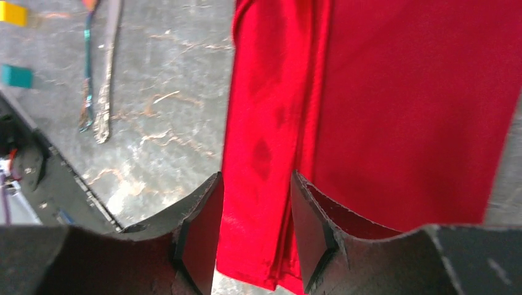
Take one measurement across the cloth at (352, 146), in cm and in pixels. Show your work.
Physical size: about 16.6 cm
Edges: (224, 146), (502, 146)
Size in pixels = 502 - 224 = 278 px
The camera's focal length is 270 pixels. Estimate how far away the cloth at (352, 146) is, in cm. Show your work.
Distance = focal length * physical size / size in pixels = 270 * 16.6 / 278 = 16.1 cm
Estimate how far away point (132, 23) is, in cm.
26.7
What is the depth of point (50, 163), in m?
0.365
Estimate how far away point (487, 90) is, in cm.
13.4
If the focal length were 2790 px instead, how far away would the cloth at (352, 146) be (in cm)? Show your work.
Distance = focal length * physical size / size in pixels = 2790 * 16.6 / 278 = 166.6 cm
